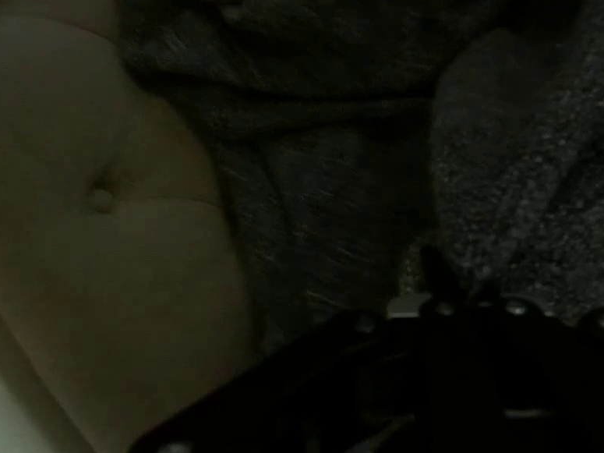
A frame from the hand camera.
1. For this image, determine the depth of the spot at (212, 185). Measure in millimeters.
474 millimeters
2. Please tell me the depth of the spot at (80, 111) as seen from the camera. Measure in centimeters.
43.9 centimeters
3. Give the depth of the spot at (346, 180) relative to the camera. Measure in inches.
16.3 inches
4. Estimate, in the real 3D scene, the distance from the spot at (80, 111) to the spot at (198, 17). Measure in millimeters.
112 millimeters
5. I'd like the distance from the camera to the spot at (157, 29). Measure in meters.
0.452 meters
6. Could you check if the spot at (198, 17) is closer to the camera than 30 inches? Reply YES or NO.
YES
